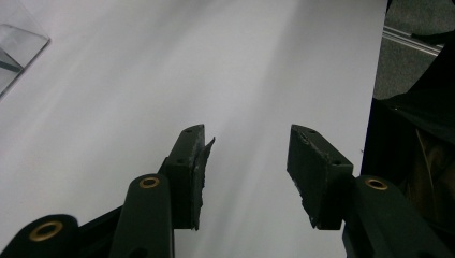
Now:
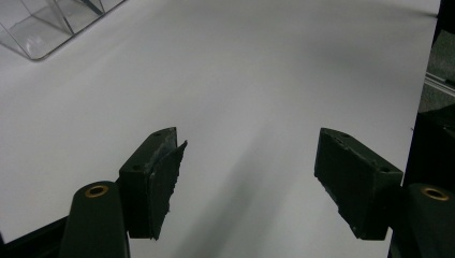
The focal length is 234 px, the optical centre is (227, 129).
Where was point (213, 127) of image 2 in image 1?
hidden
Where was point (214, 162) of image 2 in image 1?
hidden
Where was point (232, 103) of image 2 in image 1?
hidden
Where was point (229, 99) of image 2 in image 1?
hidden
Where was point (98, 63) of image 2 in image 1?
[25, 136]
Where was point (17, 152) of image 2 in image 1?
out of view
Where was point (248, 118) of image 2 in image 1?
hidden
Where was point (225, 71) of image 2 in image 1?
[168, 119]
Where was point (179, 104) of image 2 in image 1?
[122, 170]
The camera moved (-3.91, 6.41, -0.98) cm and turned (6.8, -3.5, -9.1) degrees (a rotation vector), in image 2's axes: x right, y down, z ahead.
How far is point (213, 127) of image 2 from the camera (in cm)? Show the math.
Match in image 1: hidden, so can't triangulate
Depth by eye ≈ 19.1 cm
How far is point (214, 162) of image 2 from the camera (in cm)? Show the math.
Match in image 1: hidden, so can't triangulate
Depth by eye ≈ 17.6 cm
